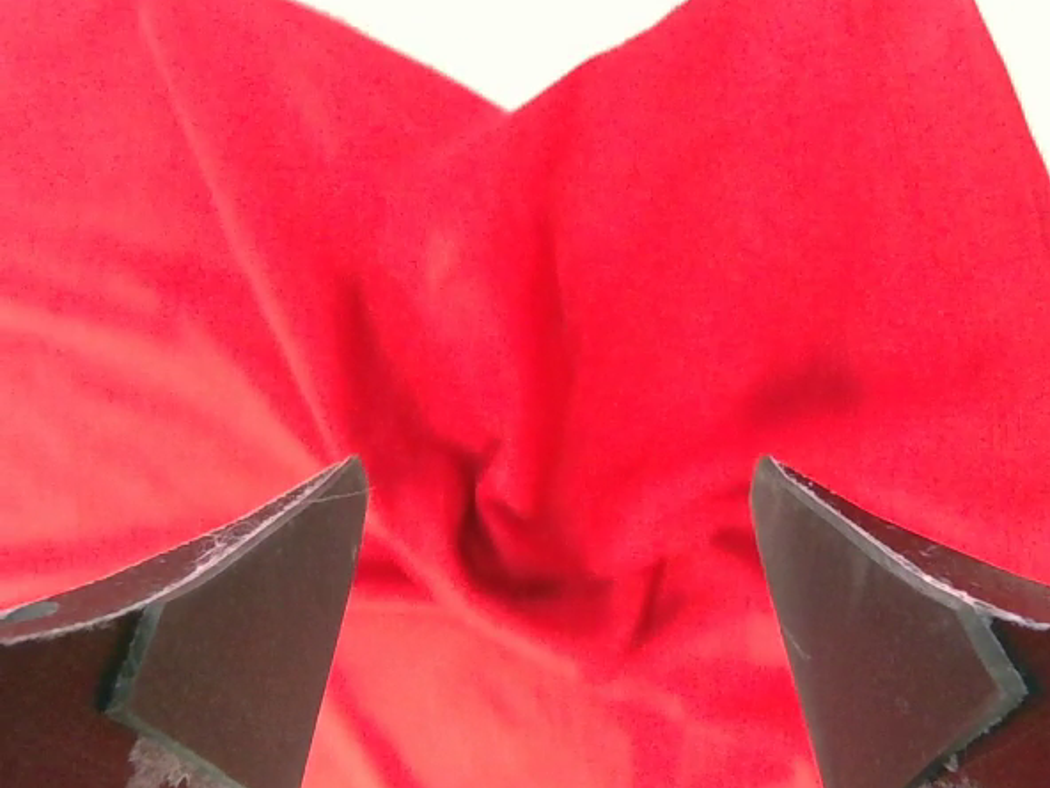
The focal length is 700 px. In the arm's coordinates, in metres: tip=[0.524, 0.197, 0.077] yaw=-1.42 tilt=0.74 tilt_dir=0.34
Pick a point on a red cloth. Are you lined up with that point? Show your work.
Red cloth: pixel (770, 235)
Going straight down, the gripper lands at: (586, 430)
Offset right in the picture ≈ 0.049 m
Offset up in the picture ≈ 0.054 m
Picture right, in the arm's axes = (cos(yaw), sin(yaw)) = (cos(-1.42), sin(-1.42)) = (0.150, -0.989)
Picture up, in the arm's axes = (-sin(yaw), cos(yaw)) = (0.989, 0.150)
Move = offset right × picture right + offset up × picture up = 0.049 × (0.150, -0.989) + 0.054 × (0.989, 0.150) = (0.061, -0.040) m
Target = tip + move = (0.524, 0.197) + (0.061, -0.040) = (0.585, 0.157) m
Distance to move = √(0.061² + (-0.040)²) = 0.073 m
Lined up (within 0.02 m)? 0.073 ≥ 0.02, so no
